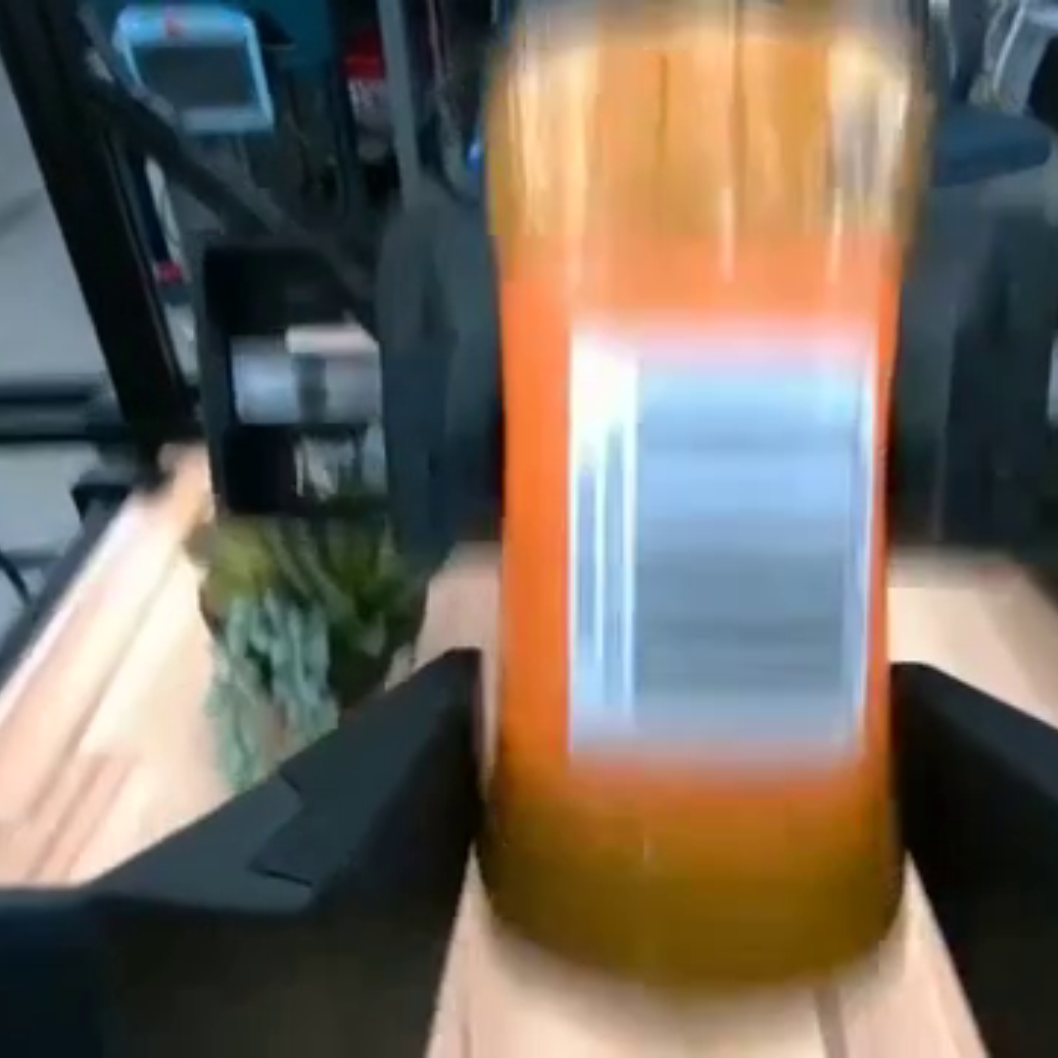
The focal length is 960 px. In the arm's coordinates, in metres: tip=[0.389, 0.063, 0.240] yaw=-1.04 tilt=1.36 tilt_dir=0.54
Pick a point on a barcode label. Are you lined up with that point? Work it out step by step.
Barcode label: at (724, 421)
Going straight down, the gripper lands at: (693, 697)
Offset right in the picture ≈ 0.003 m
Offset up in the picture ≈ -0.005 m (measured parallel to the ground, though from here the point appears above the landing spot)
Picture right, in the arm's axes = (cos(yaw), sin(yaw)) = (cos(-1.04), sin(-1.04)) = (0.506, -0.862)
Picture up, in the arm's axes = (-sin(yaw), cos(yaw)) = (0.862, 0.506)
Move = offset right · picture right + offset up · picture up = 0.003 · (0.506, -0.862) + (-0.005) · (0.862, 0.506) = (-0.003, -0.005) m
Target = tip + move = (0.389, 0.063) + (-0.003, -0.005) = (0.386, 0.058) m
Length of the move = √((-0.003)² + (-0.005)²) = 0.006 m
Lined up (within 0.02 m)? 0.006 < 0.02, so yes
